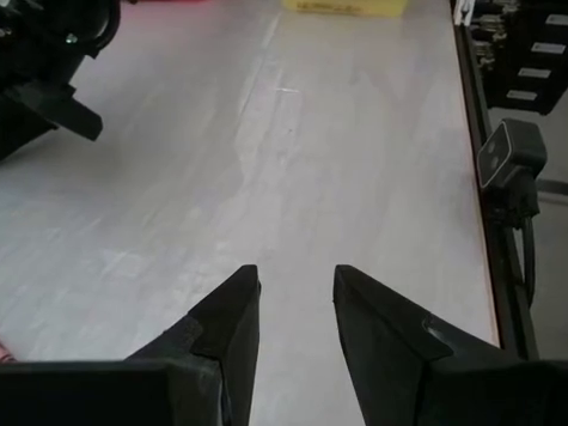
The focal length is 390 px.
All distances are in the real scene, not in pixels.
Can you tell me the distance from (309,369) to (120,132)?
0.877 ft

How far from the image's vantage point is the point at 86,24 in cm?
28.3

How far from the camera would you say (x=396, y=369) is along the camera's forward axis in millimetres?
68

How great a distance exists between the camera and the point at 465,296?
0.883 feet

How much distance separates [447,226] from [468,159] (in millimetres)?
84

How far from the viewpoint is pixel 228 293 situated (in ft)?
0.279

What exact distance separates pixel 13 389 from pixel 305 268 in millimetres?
245

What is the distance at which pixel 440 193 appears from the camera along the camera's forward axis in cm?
32.7

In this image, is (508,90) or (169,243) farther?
(508,90)

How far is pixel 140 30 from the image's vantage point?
0.468 metres

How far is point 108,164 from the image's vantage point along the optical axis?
32.6cm

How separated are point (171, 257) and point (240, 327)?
0.214m

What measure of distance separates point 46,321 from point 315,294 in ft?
0.577

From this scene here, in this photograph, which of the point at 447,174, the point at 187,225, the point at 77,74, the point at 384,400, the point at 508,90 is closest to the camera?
the point at 384,400

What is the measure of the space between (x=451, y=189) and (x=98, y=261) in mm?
283

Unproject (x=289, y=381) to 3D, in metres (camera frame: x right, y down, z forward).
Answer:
(0.003, 0.098, 0.225)

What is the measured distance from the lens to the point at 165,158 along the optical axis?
0.333m

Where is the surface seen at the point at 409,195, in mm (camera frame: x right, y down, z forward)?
(102, -14, 324)

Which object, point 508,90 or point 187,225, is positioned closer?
point 187,225

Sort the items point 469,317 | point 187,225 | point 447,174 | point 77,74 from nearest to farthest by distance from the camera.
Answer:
point 469,317
point 187,225
point 447,174
point 77,74

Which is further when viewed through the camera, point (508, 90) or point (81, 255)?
point (508, 90)

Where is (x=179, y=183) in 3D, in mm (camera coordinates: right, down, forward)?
(-87, -24, 317)

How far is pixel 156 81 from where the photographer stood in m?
0.402
